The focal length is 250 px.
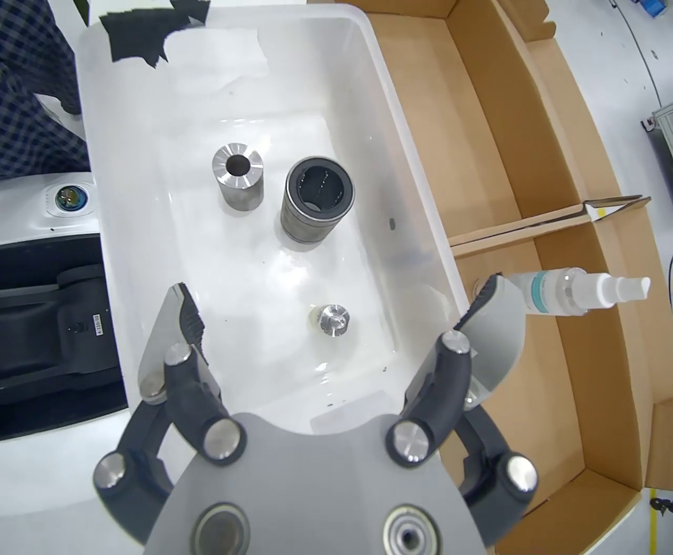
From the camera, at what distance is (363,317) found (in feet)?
0.815

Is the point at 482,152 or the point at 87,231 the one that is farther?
the point at 87,231

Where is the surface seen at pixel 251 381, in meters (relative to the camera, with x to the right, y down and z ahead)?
(-0.064, 0.102, 0.222)

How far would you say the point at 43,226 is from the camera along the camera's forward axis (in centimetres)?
39.7

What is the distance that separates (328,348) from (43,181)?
564 millimetres

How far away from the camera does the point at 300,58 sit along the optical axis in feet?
0.677

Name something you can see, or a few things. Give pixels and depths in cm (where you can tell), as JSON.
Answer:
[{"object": "tub", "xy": [410, 178], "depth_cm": 17.6}, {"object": "small knob", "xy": [334, 319], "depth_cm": 20.7}, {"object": "bearing", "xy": [316, 201], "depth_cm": 24.0}, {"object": "cardboard box", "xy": [595, 393]}]

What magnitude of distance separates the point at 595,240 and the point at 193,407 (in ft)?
1.230

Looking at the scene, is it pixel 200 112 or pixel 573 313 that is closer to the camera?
pixel 573 313

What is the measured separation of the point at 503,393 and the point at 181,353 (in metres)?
0.330

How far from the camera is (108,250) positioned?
0.131 m

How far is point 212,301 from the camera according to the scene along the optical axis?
0.225 meters

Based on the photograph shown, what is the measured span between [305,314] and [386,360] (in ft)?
0.307

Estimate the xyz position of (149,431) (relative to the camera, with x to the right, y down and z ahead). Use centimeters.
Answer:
(-5.3, 5.1, 7.5)

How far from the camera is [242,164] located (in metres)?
0.202

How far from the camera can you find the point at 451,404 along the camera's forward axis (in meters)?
0.068

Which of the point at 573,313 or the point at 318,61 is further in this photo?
the point at 318,61

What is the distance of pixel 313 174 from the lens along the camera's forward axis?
19.8 centimetres
